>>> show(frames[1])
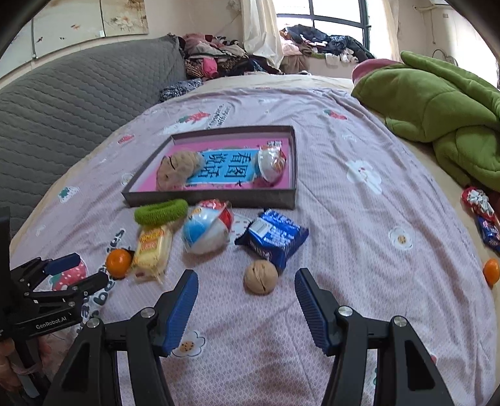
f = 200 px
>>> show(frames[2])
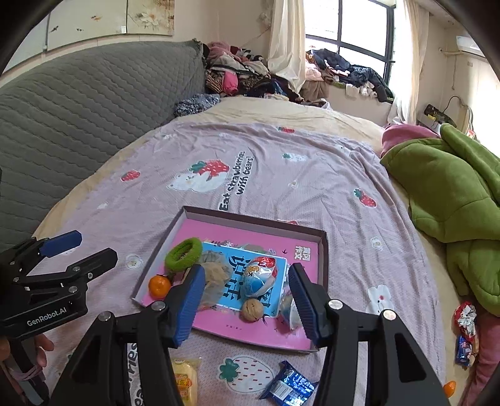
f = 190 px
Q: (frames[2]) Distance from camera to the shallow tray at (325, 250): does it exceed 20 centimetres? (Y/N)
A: Y.
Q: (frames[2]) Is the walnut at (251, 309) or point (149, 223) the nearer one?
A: The walnut at (251, 309).
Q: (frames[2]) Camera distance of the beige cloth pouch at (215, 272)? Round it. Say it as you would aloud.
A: Twenty-eight centimetres.
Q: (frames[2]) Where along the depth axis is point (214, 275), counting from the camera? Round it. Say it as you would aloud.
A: Twenty-seven centimetres.
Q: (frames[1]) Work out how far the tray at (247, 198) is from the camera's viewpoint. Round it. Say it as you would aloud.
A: Twenty-seven centimetres.
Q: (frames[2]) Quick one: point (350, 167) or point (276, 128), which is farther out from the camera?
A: Point (276, 128).
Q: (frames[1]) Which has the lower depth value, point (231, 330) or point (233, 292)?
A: Point (231, 330).
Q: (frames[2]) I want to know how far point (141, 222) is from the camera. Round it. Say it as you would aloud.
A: Thirty-nine centimetres.
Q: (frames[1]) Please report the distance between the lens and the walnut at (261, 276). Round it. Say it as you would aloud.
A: Eighteen centimetres.
